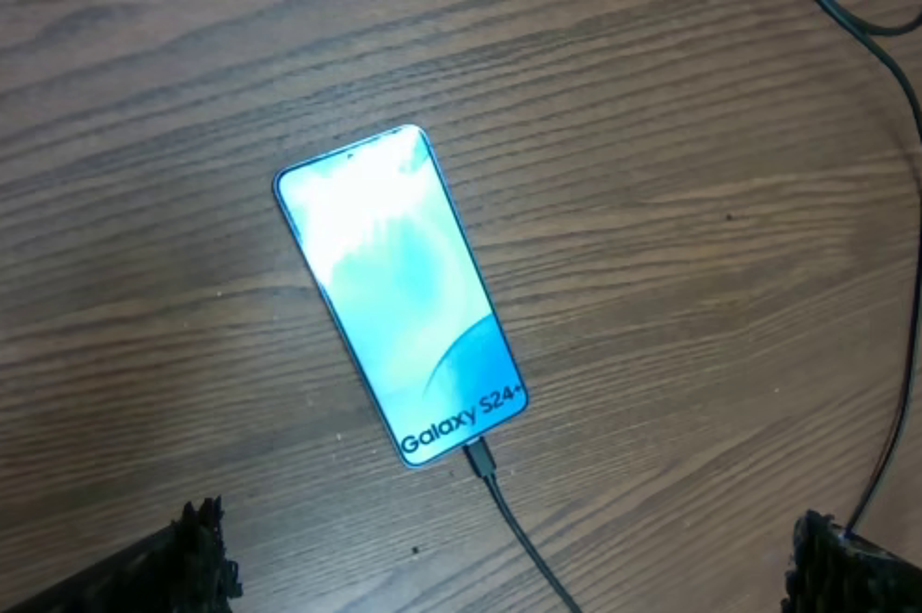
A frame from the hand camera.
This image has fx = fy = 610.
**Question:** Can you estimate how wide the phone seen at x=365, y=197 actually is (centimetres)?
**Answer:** 7.4

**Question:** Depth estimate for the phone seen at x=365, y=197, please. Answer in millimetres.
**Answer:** 284

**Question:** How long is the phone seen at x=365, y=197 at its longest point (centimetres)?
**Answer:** 15.7

